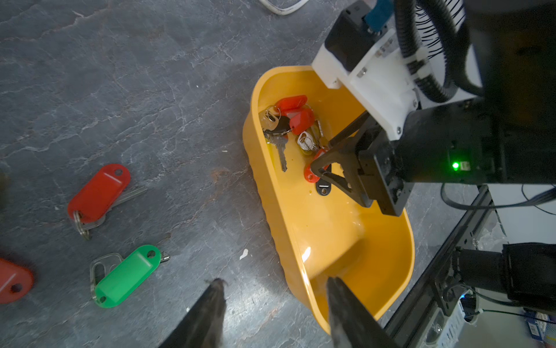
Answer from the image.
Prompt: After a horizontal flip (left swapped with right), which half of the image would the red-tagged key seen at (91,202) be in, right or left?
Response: right

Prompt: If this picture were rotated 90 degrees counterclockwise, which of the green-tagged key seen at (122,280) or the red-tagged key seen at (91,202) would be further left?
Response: the red-tagged key

